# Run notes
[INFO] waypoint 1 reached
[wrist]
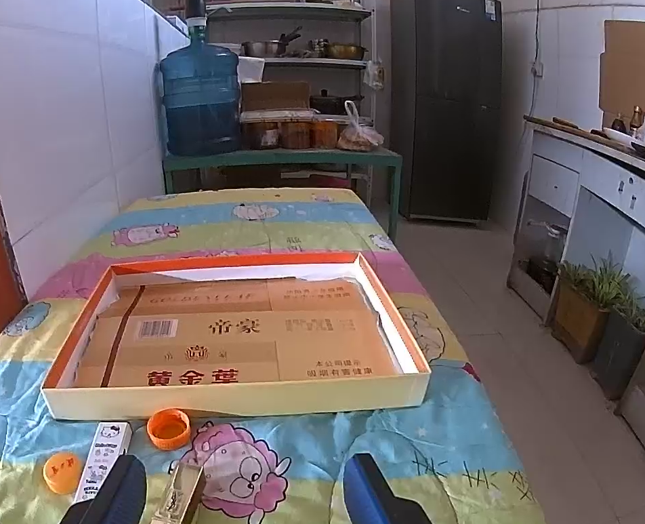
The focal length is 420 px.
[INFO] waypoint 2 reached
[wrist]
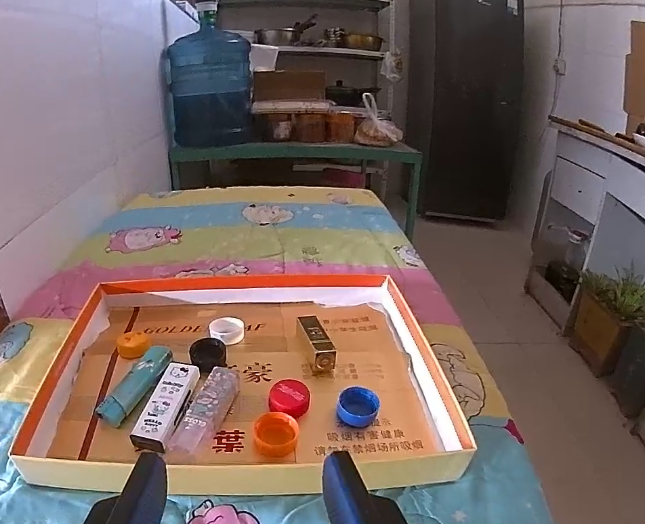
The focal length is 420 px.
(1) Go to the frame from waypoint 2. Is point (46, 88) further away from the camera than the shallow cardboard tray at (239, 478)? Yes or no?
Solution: yes
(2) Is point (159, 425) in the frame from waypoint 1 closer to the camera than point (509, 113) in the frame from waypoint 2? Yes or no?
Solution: yes
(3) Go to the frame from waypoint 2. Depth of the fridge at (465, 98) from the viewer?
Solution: 2.109 m
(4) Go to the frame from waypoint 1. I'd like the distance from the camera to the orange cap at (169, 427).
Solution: 0.264 m
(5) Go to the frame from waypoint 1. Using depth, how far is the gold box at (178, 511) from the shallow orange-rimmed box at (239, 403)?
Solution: 0.098 m
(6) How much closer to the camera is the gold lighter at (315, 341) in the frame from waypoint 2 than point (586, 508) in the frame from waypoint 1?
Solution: 0.400 m
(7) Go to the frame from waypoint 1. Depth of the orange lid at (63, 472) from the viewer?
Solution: 0.205 m
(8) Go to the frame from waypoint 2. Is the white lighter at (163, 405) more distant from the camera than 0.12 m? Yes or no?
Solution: yes
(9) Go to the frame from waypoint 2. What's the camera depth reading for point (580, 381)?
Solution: 1.157 m
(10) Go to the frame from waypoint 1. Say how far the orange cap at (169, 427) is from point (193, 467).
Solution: 0.053 m
